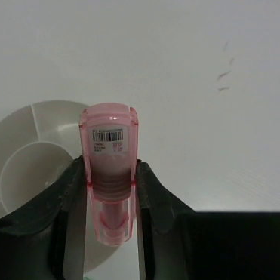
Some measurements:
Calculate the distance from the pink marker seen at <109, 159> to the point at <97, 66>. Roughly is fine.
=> Roughly 25 cm in a straight line.
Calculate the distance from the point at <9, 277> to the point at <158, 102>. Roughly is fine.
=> Roughly 31 cm in a straight line.
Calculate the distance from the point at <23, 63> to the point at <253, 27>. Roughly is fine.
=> Roughly 29 cm in a straight line.
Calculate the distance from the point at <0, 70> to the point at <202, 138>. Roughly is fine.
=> Roughly 27 cm in a straight line.
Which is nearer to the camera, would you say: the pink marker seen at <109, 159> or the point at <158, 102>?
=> Going with the pink marker seen at <109, 159>.
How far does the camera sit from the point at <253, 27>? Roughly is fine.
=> Close to 37 cm.
